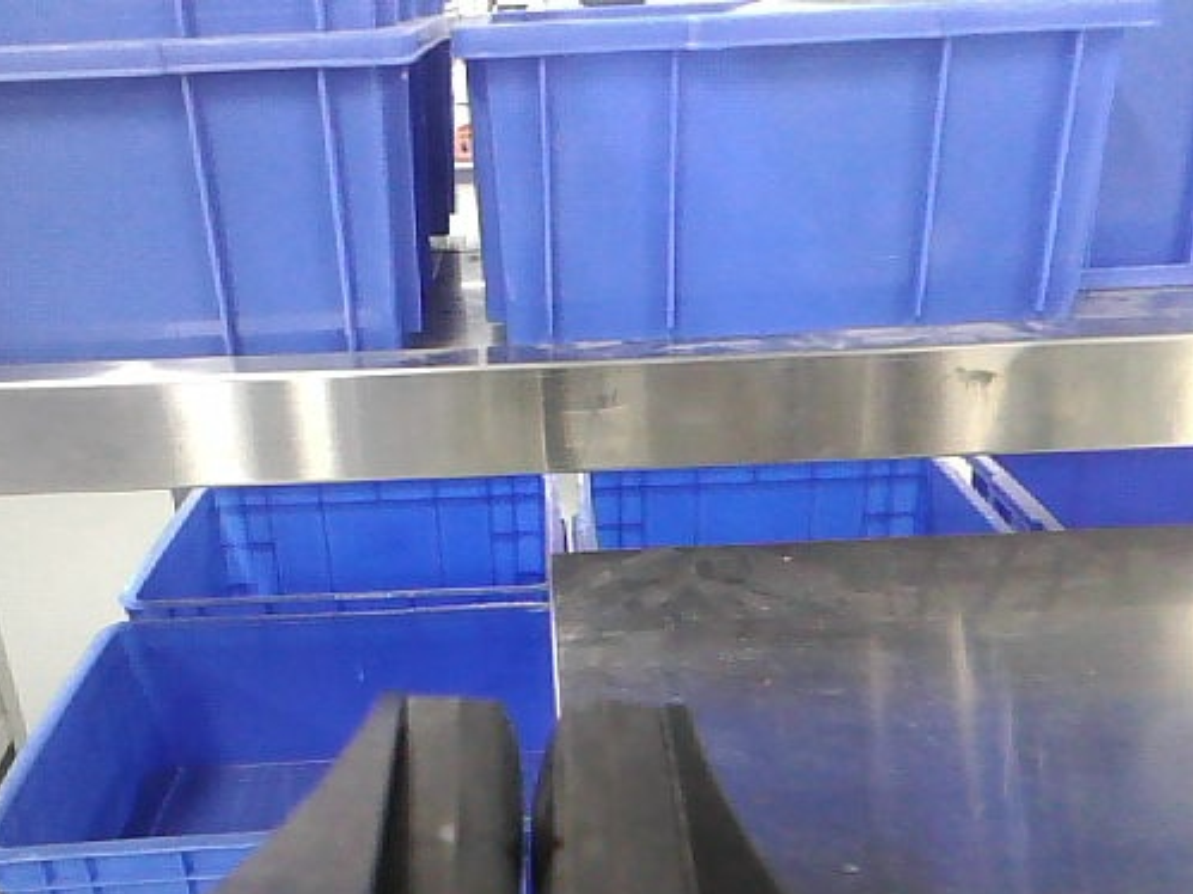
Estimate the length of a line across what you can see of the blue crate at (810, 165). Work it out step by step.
Physical size ≈ 32.6 cm
Opposite edges: (480, 179), (1101, 153)
Size in pixels = √((1101 − 480)² + (179 − 153)²) = 622 px
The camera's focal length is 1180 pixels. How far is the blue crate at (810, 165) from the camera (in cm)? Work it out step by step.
Depth = focal length × physical size / size in pixels = 1180 × 32.6 / 622 = 61.8 cm
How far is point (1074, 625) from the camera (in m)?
0.528
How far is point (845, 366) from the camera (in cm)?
58.3
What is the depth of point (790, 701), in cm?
48.6
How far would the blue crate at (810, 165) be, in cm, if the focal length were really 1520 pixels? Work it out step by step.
Depth = focal length × physical size / size in pixels = 1520 × 32.6 / 622 = 79.7 cm
